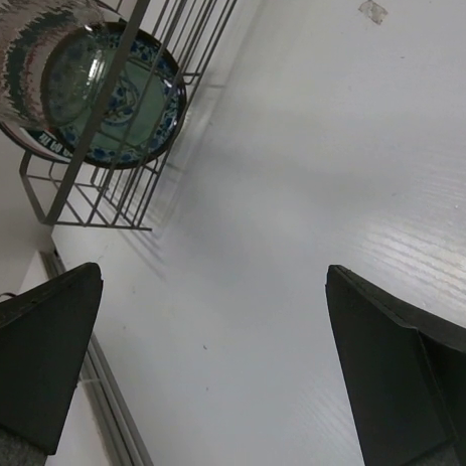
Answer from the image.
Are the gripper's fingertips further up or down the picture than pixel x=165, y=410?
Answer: up
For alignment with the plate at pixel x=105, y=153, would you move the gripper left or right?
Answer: left
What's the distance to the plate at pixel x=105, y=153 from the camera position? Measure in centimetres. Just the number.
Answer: 42.9
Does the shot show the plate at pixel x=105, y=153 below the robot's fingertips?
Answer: no
